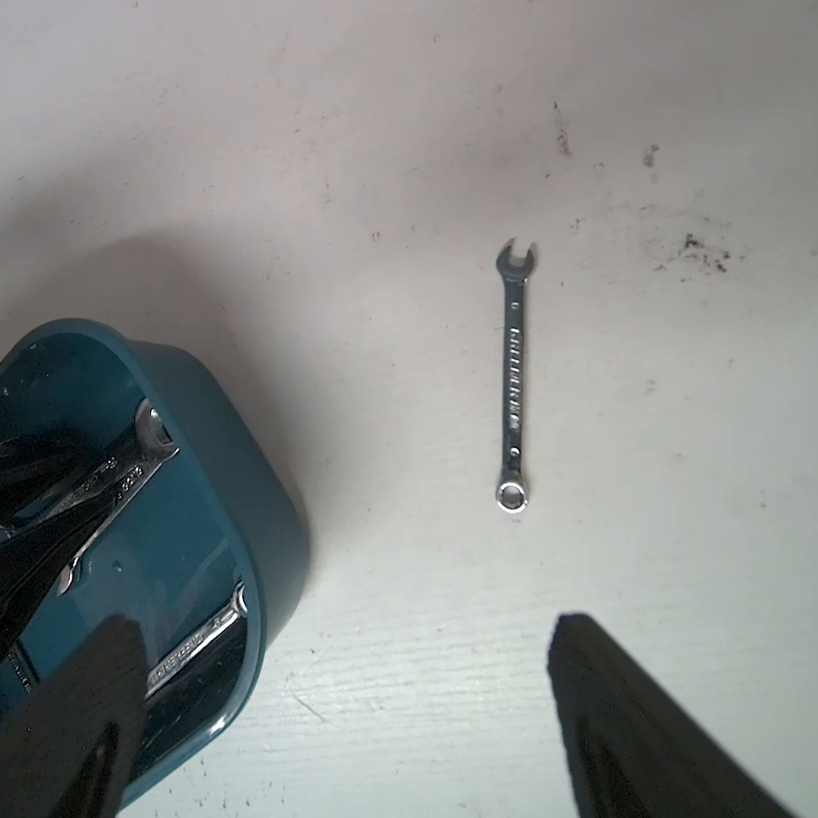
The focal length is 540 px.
How far forward until the jaws are level with the small wrench near (513, 271)? 14.2 centimeters
In the left-right direction, how far is the small wrench near (513, 271) from the fingers? right by 6.6 centimeters
Based on the wrist camera, what up or down move of the end effector aligns it with the small wrench near (513, 271)? up by 1.3 centimeters
